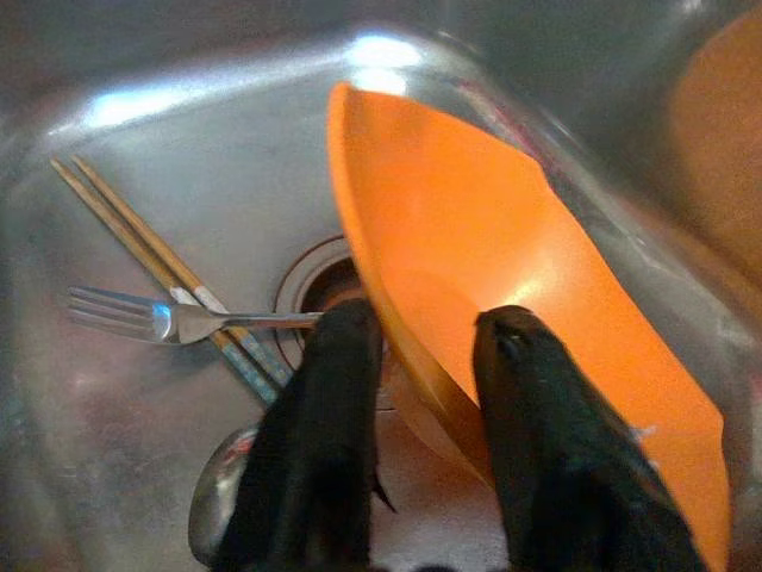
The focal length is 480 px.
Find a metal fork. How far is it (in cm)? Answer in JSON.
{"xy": [133, 316], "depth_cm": 20.8}
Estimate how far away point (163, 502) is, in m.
0.184
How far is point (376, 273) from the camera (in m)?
0.099
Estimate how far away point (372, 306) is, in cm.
9.7
